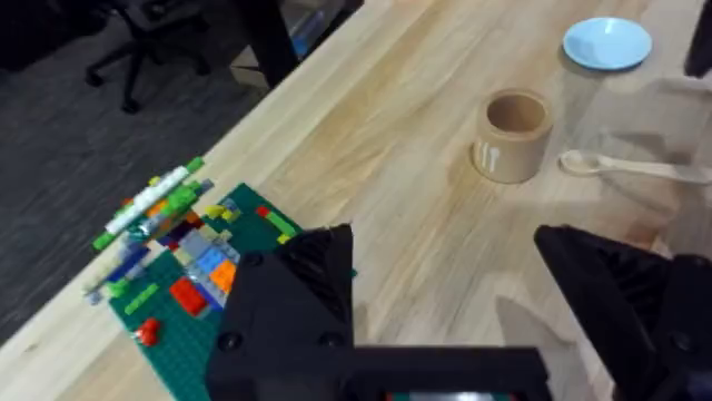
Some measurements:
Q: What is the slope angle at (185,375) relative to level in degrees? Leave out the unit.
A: 2
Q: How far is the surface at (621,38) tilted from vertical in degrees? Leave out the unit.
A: 78
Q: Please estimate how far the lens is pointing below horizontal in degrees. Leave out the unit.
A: 55
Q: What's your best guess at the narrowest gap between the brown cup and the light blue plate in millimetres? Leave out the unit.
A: 115
